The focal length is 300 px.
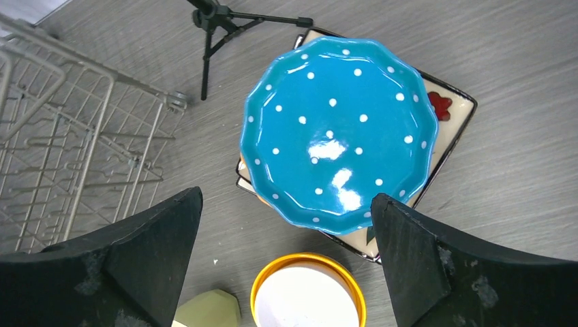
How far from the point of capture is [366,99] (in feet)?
0.973

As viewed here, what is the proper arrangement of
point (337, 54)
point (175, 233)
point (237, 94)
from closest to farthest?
point (175, 233), point (337, 54), point (237, 94)

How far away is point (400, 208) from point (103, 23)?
0.593 metres

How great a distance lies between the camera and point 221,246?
43.8cm

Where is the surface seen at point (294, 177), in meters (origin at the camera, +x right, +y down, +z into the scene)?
(0.004, 0.014, 0.324)

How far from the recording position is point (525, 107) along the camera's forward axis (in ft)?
1.048

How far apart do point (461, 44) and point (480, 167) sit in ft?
0.472

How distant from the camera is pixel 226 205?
43.5 centimetres

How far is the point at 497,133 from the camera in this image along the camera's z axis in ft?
1.074

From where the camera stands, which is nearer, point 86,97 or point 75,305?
point 75,305

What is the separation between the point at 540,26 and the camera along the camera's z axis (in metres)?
0.315

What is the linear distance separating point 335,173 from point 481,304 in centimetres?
24.8

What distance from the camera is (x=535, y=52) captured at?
316mm

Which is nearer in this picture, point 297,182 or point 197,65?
point 297,182

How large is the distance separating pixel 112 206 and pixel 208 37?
0.335 metres

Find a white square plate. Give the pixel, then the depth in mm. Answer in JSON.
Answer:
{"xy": [457, 116], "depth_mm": 310}

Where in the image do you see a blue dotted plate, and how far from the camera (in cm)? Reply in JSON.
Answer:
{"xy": [337, 130], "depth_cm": 30.8}

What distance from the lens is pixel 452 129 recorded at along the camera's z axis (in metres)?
0.311

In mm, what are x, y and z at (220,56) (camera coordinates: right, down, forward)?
(-104, -159, 434)
